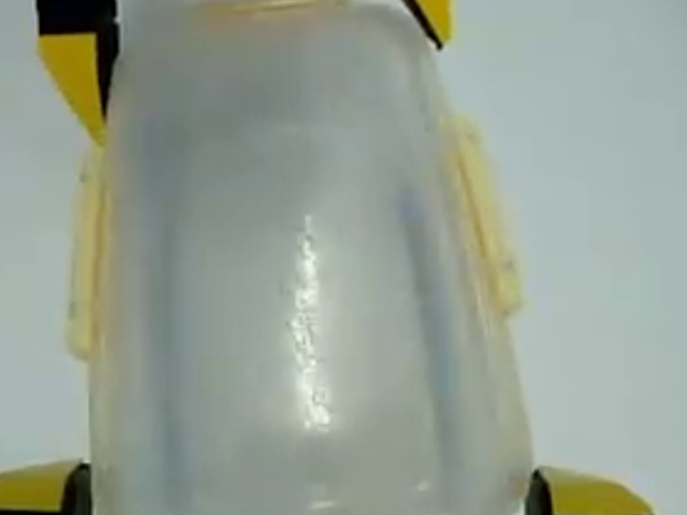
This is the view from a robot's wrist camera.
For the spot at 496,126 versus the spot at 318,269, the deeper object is the spot at 496,126.
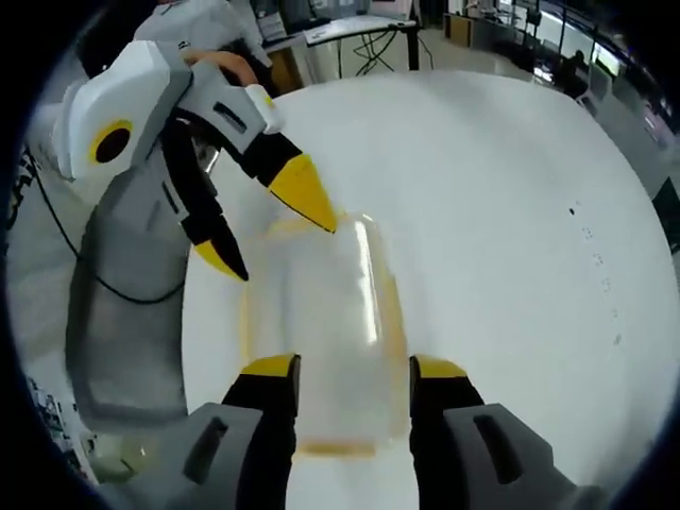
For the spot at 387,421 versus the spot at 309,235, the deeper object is the spot at 309,235.
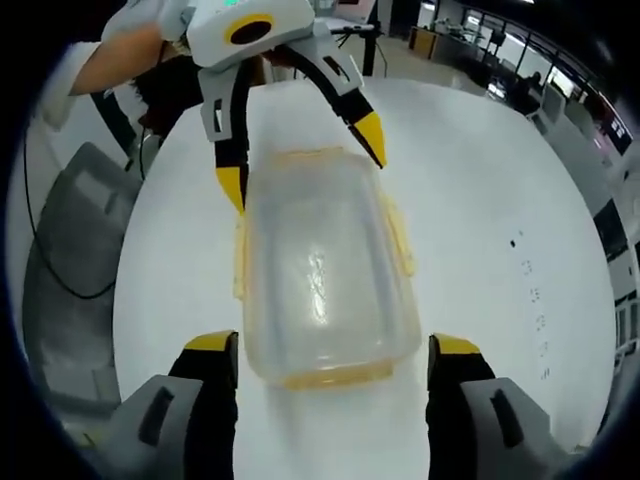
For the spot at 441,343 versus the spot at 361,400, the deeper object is the spot at 361,400.
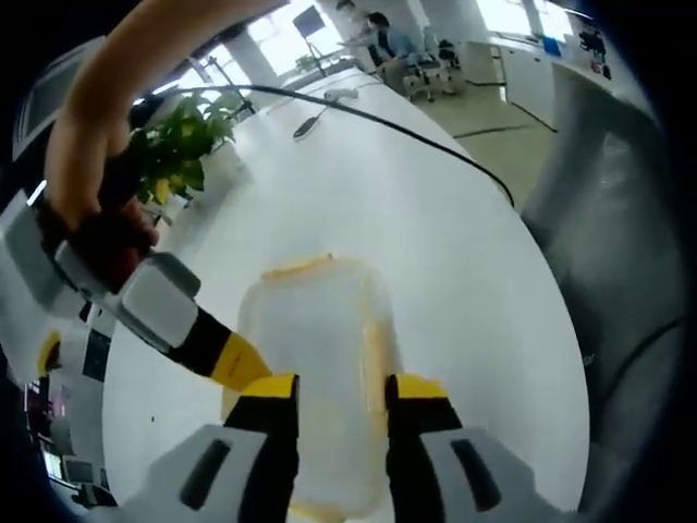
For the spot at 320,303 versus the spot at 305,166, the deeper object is the spot at 305,166.
